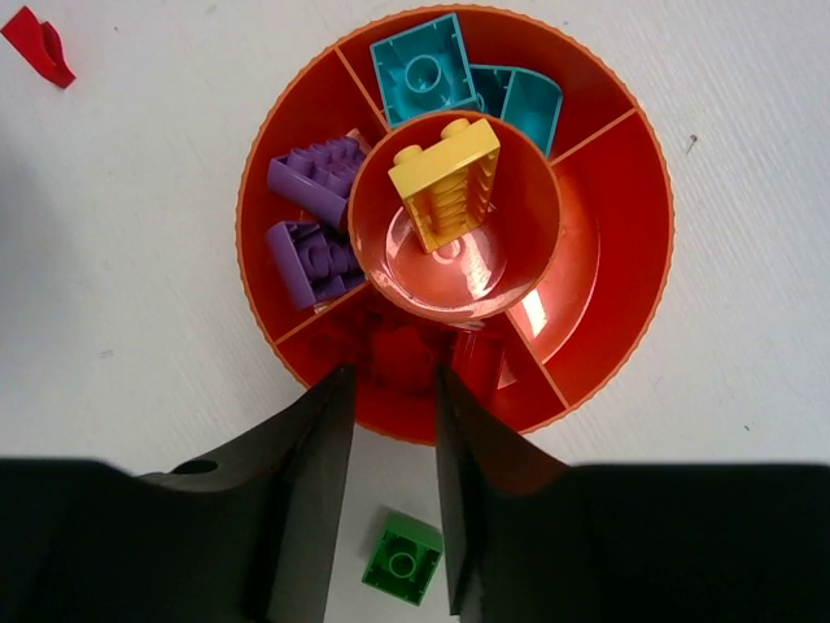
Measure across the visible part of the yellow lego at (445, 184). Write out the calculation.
Real size ≈ 3.1 cm
Edge pixels: (404, 207), (498, 156)
Size in pixels = √((498 − 404)² + (207 − 156)²) = 107 px
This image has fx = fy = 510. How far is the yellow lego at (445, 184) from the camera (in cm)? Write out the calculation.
Distance = focal length × real size ÷ size in pixels = 510 × 3.1 ÷ 107 = 14.8 cm
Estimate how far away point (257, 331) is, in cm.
27.2
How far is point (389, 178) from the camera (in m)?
0.154
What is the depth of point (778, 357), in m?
0.263
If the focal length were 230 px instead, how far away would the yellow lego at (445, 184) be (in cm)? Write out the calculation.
Distance = focal length × real size ÷ size in pixels = 230 × 3.1 ÷ 107 = 6.7 cm
